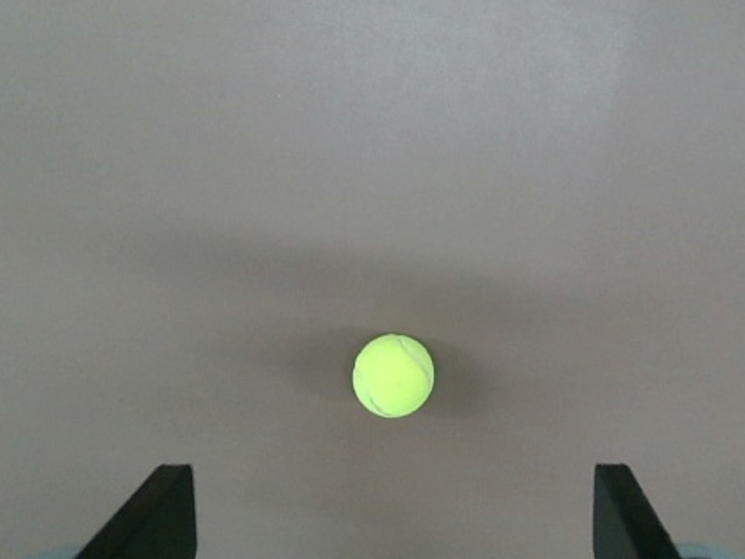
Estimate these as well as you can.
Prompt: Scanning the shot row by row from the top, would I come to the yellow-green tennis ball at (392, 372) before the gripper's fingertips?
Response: yes

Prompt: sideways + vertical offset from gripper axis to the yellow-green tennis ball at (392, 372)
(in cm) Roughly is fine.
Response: left: 3 cm, down: 9 cm

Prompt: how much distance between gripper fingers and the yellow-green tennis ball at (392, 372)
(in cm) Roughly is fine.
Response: about 36 cm

